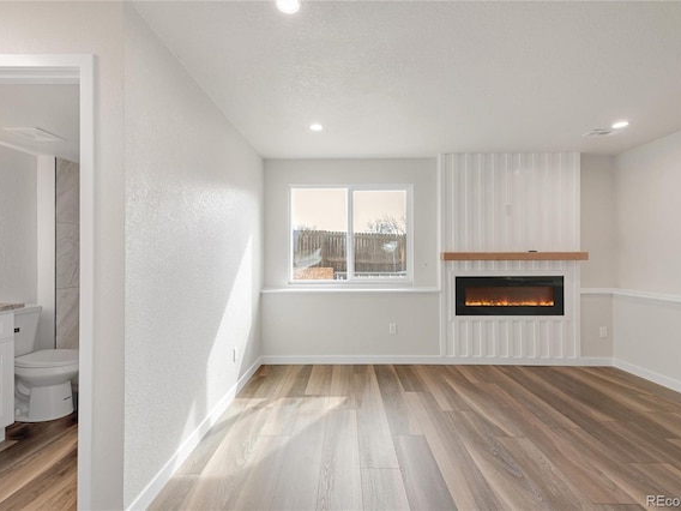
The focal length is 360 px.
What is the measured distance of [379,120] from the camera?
3275 millimetres

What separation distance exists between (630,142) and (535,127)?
1.36 meters

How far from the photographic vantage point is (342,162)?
4695 millimetres

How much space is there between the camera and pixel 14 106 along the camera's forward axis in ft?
7.72

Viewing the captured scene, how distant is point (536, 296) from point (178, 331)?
4.05 m

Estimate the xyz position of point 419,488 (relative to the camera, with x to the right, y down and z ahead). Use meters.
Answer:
(0.44, 1.30, 2.02)

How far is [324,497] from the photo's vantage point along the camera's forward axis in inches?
76.7

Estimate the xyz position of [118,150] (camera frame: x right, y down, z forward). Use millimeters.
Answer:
(-1014, -478, 1658)

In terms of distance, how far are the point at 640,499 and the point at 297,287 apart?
361 cm

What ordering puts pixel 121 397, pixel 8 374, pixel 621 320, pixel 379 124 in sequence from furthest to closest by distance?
pixel 621 320
pixel 379 124
pixel 8 374
pixel 121 397

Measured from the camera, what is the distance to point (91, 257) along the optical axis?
64.0 inches

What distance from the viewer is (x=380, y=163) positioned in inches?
185

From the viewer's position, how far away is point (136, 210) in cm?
175

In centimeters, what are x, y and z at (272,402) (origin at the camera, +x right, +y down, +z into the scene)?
(-60, 131, 324)

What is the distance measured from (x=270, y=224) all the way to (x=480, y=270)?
8.80 feet

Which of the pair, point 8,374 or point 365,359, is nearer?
point 8,374

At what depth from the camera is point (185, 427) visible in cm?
231

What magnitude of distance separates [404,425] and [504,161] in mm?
3297

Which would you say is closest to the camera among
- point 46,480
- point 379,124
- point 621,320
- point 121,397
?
point 121,397

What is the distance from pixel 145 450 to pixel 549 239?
14.8 feet

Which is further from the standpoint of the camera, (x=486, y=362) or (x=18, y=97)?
(x=486, y=362)

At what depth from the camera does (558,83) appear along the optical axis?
2.55 m
